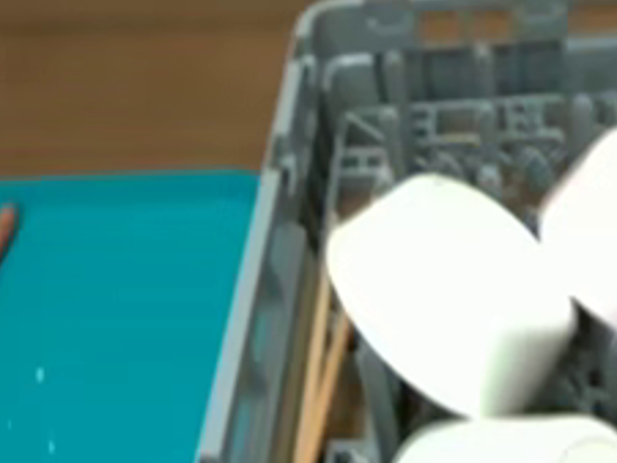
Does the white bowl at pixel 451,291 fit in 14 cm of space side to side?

yes

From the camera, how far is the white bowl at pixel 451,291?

14.1 in

